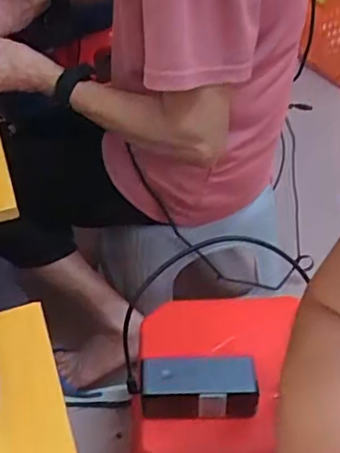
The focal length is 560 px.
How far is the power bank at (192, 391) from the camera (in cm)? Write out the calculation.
Endpoints: (140, 390), (258, 388)
True size ~ 13.7 cm
Size in pixels = sqrt((258 - 140)**2 + (390 - 388)**2) = 118 px
Depth = focal length * true size / size in pixels = 560 * 13.7 / 118 = 65.0 cm
